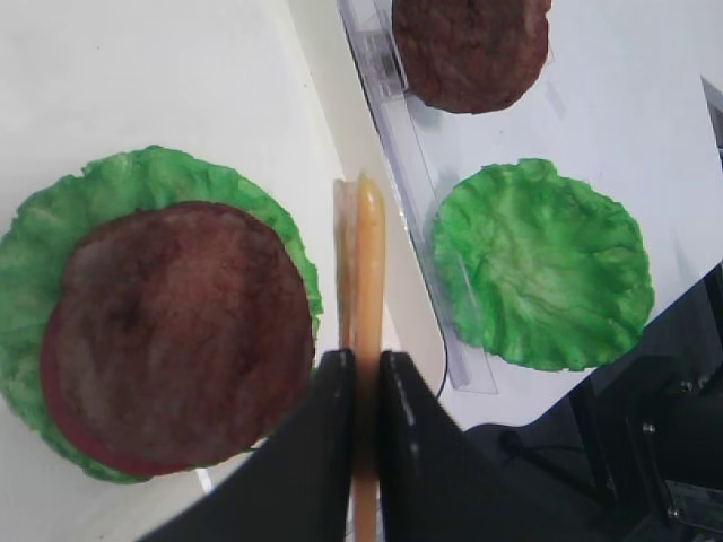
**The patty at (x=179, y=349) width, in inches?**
3.5in

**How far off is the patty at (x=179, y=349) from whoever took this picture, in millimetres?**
184mm

